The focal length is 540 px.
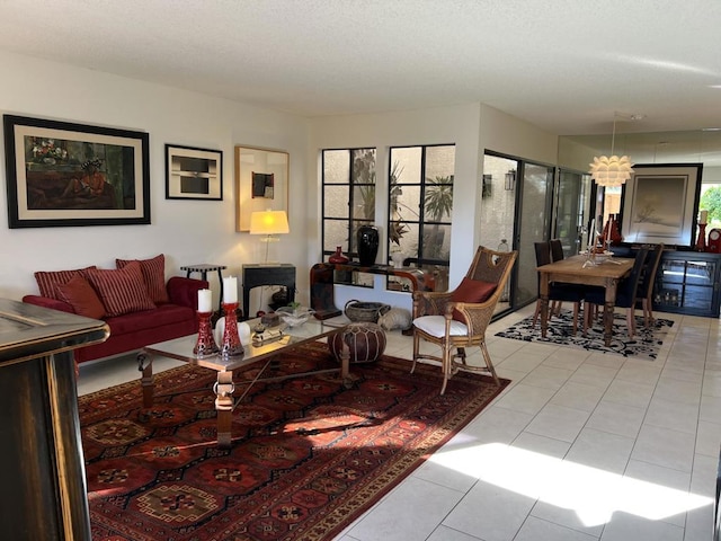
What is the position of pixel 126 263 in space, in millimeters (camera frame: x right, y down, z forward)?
(-2032, -64, 4656)

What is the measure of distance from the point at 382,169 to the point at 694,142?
4.25 m

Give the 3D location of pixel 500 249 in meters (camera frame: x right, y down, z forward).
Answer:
(1.69, -0.25, 6.46)

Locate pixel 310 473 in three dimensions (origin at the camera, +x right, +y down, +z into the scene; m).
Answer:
(-0.26, 1.04, 2.74)

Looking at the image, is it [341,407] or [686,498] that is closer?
[686,498]

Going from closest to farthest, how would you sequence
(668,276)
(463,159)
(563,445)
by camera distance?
1. (563,445)
2. (463,159)
3. (668,276)

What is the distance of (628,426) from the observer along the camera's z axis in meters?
3.39

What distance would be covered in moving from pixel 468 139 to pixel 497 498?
3.88m

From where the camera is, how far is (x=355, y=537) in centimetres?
222

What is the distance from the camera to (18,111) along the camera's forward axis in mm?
4012

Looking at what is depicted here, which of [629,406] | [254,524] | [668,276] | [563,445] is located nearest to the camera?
[254,524]

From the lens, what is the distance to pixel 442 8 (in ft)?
9.36

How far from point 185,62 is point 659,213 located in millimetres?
6409

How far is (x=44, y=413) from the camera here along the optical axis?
89 centimetres

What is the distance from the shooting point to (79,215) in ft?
14.6

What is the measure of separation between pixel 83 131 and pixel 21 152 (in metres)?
0.53

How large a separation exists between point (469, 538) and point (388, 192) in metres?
4.50

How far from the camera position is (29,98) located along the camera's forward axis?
4074mm

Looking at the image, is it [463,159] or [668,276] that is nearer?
[463,159]

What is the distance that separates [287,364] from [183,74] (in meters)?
2.60

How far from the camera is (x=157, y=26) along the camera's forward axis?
3266mm

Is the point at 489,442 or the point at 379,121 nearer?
the point at 489,442

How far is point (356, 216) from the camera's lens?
6574 millimetres
